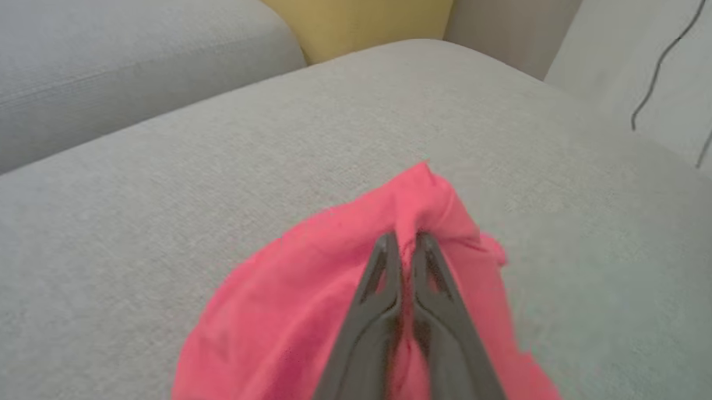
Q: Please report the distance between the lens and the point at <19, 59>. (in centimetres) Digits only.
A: 43.0
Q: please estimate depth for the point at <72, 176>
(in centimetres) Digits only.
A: 28.1
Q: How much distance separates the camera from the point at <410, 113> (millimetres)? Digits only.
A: 390
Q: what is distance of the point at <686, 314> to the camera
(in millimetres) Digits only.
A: 260
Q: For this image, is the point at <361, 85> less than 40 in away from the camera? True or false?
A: True
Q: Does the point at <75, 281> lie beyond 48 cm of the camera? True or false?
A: False
